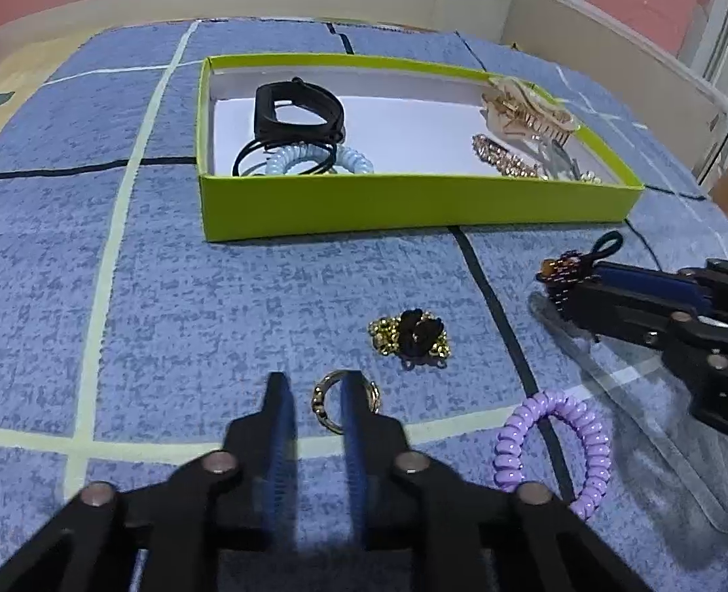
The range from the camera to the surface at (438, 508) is 2.7 in.
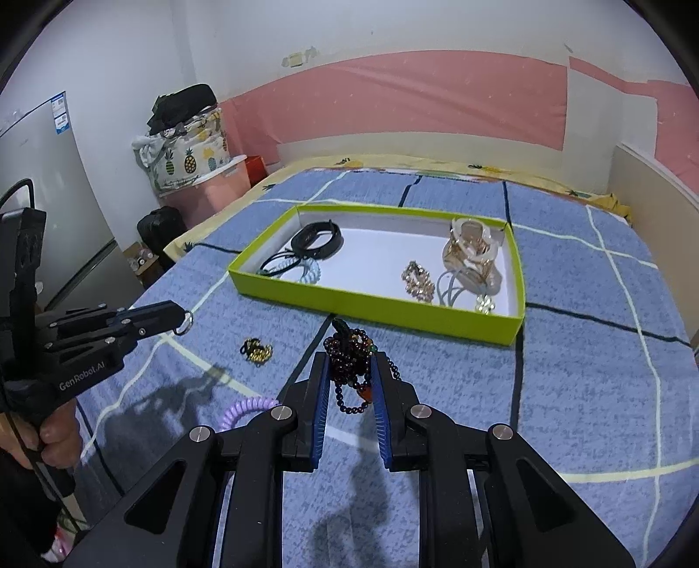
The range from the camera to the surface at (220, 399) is 7.3 in.
